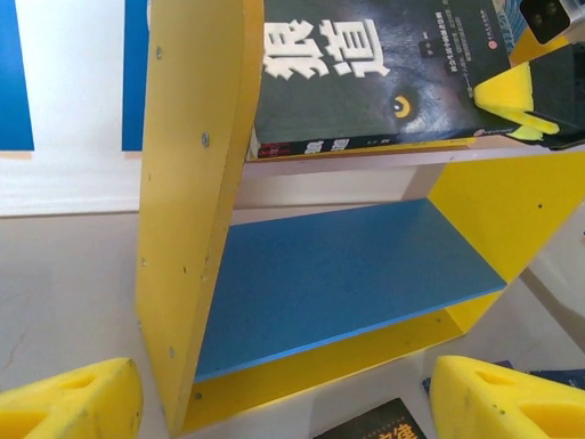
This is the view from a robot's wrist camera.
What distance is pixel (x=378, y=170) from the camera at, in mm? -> 928 millimeters.
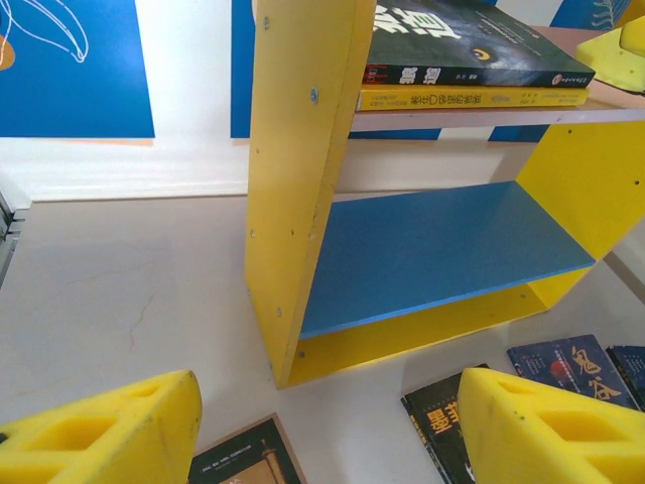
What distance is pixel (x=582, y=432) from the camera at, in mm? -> 71 millimeters.
